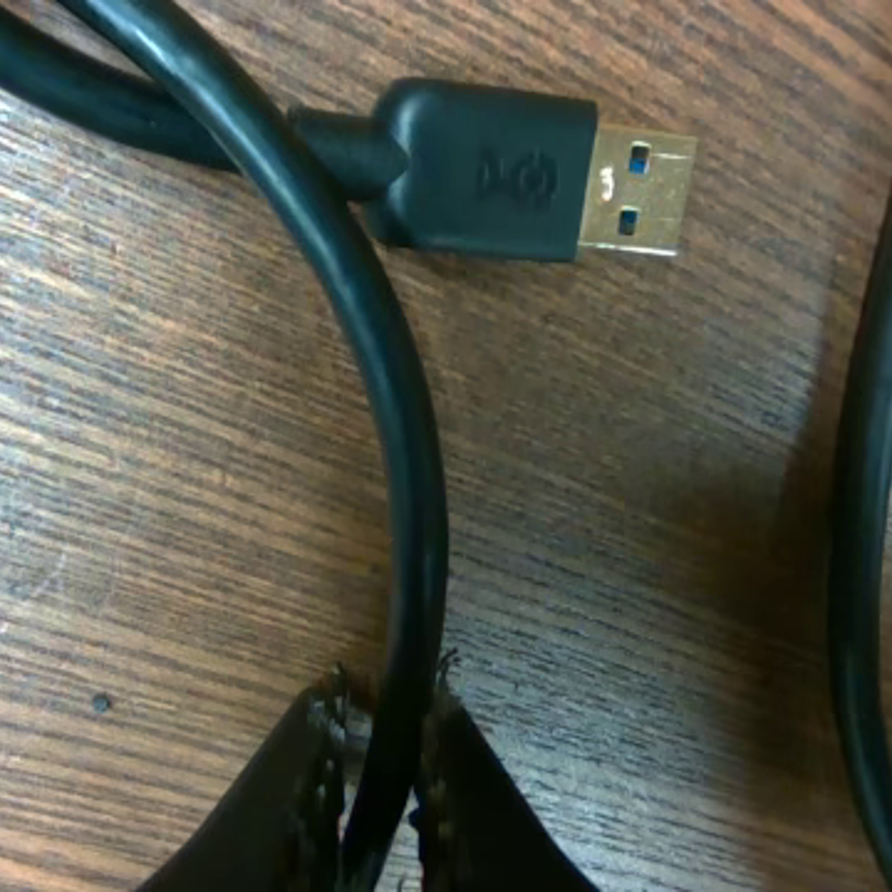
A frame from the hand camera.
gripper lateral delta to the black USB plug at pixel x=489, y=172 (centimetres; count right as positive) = +1.1
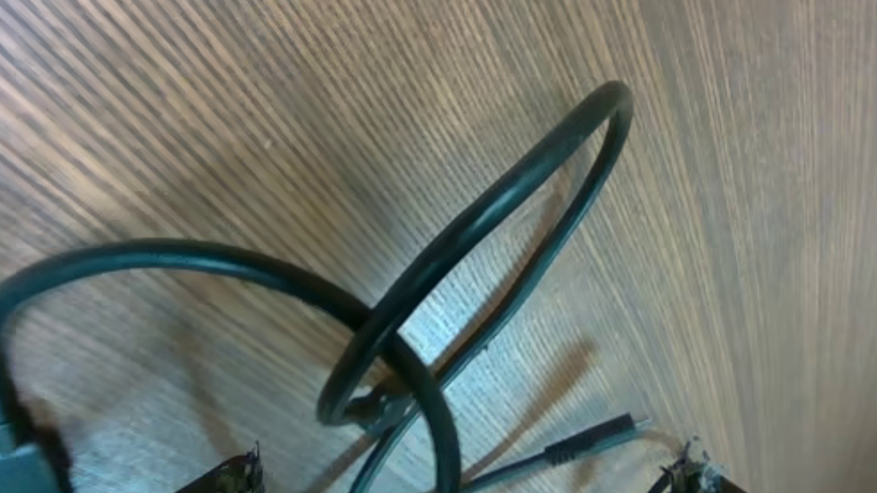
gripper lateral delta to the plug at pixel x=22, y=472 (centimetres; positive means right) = -10.6
